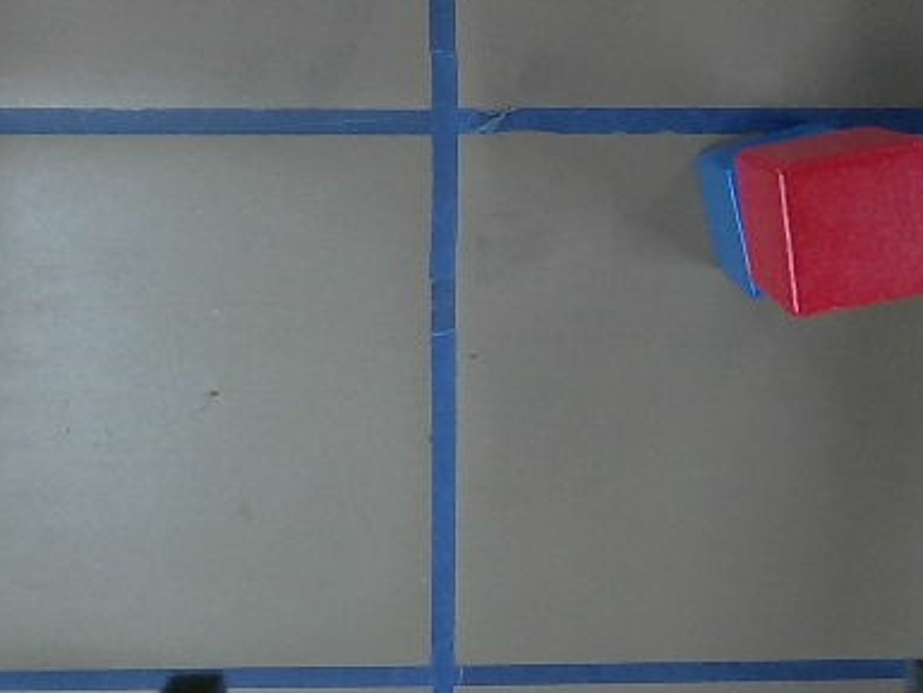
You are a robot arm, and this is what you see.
Operator question: is the red block near column 842, row 231 on the right of the gripper?
Yep
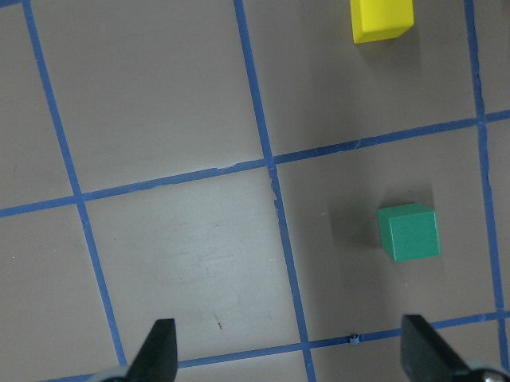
Operator question: is the green block near column 408, row 226 on the right of the gripper?
Yep
